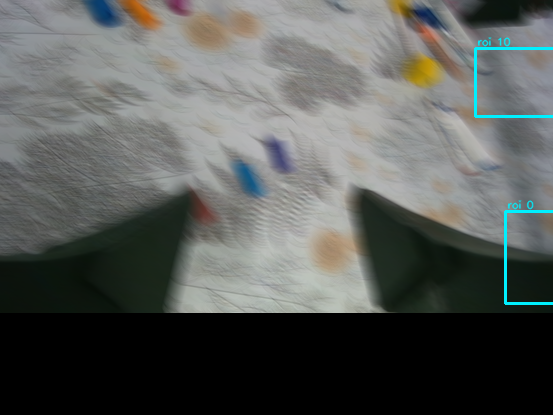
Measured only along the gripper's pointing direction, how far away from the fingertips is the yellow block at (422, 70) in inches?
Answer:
8.8
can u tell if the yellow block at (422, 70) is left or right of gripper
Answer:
right
